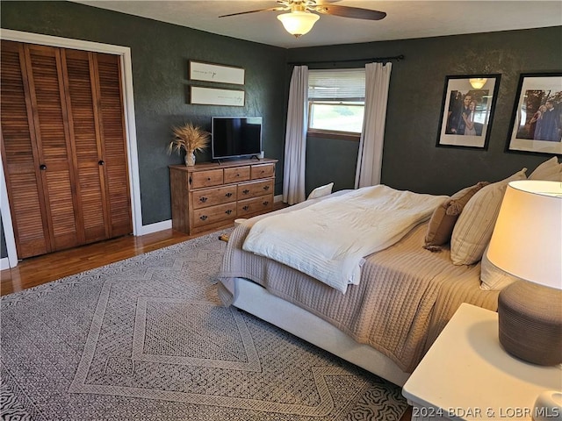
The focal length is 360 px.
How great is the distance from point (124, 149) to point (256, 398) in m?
3.09

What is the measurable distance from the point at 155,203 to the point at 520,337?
3.97 m

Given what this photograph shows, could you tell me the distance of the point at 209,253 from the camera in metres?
3.85

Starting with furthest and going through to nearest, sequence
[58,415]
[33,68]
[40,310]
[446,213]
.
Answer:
1. [33,68]
2. [40,310]
3. [446,213]
4. [58,415]

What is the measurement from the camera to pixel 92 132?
12.2 ft

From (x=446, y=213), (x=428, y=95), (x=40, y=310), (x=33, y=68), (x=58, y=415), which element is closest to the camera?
(x=58, y=415)

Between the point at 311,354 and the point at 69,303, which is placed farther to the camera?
the point at 69,303

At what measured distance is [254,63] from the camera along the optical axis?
5.11 metres

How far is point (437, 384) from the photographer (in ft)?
3.74

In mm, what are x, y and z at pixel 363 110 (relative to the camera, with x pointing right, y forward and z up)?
(1139, 5047, 1395)

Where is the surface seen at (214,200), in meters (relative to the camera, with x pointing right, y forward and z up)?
(-0.82, 4.52, 0.13)

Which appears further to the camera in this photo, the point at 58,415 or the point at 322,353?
the point at 322,353

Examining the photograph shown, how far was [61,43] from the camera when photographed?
3301 millimetres

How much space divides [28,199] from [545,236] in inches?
153

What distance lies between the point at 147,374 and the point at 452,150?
3981 millimetres

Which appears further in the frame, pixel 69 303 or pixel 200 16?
pixel 200 16

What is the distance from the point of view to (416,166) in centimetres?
464

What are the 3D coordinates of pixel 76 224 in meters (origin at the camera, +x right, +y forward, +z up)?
(-2.12, 3.77, -0.15)

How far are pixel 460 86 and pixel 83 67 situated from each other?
403 cm

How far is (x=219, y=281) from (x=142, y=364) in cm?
109

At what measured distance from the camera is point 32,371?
2070 mm

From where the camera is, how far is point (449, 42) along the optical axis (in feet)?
13.6

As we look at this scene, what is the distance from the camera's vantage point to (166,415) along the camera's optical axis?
1820 millimetres
